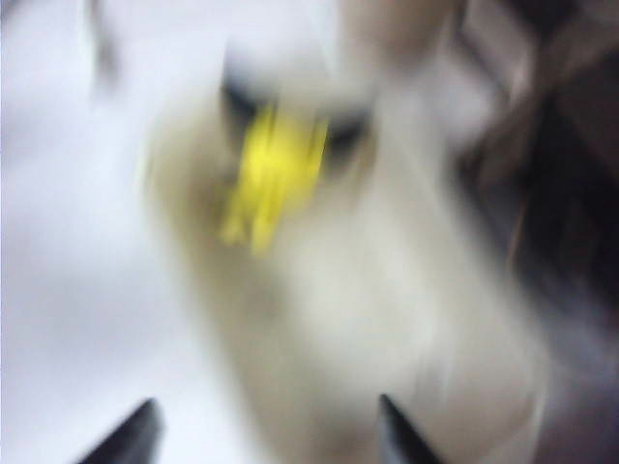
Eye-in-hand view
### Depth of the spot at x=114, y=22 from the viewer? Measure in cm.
22.5

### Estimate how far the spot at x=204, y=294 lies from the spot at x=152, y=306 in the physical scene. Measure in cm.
2.4

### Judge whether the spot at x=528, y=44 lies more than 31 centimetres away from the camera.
Nope.

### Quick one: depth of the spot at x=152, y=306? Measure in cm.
20.1

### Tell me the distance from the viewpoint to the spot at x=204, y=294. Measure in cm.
20.3

